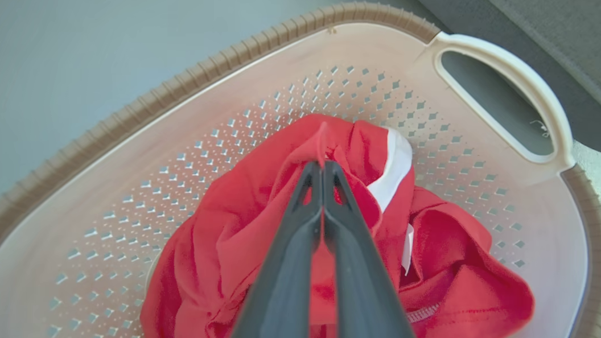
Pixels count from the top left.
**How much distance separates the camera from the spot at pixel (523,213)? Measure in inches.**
7.0 inches.

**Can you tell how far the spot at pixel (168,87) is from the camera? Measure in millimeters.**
129 millimeters.

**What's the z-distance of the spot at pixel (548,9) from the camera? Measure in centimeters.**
20.8 centimeters.

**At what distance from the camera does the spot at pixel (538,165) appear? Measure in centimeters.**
16.5 centimeters.

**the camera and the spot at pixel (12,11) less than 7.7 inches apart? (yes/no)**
No.

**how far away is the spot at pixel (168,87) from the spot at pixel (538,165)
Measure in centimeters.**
21.7 centimeters.

